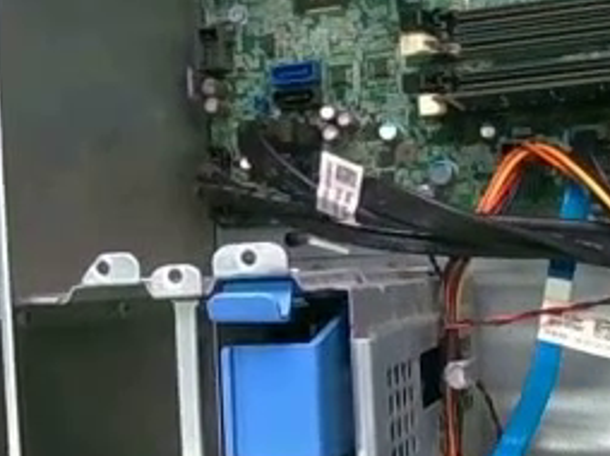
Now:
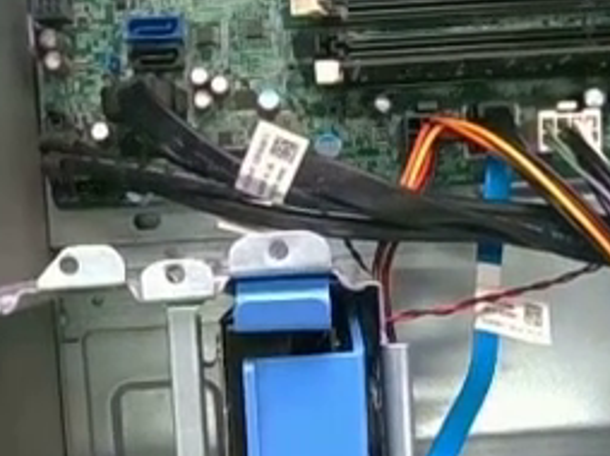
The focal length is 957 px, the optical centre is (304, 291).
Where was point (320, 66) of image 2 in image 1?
[423, 99]
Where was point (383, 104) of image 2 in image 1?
[487, 131]
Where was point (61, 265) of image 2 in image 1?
[98, 267]
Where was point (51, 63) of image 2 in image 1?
[209, 107]
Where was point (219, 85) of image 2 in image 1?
[344, 119]
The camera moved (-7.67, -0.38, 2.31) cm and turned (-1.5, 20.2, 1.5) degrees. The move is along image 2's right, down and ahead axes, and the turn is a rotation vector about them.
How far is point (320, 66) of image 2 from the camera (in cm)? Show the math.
In image 1: (423, 99)
Lens distortion: small
Without the rotation = (423, 99) rotated by (1.5, -20.2, -1.5) degrees = (75, 70)
Shift in x = 75 - 320 = -245 px
Pixels from centre = 75 - 304 = -229 px
Depth = (focal length * move right - pixels from centre * move ahead) / shift = (957 * (-7.67) - (-229) * 2.31) / (-245) = (-7340.19 - (-528.99)) / (-245) = -6811.2 / (-245) = 27.8 cm
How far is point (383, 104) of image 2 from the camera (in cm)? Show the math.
In image 1: (487, 131)
Lens distortion: small
Without the rotation = (487, 131) rotated by (1.5, -20.2, -1.5) degrees = (141, 105)
Shift in x = 141 - 383 = -242 px
Pixels from centre = 141 - 304 = -163 px
Depth = (focal length * move right - pixels from centre * move ahead) / shift = (957 * (-7.67) - (-163) * 2.31) / (-242) = (-7340.19 - (-376.53)) / (-242) = -6963.66 / (-242) = 28.8 cm
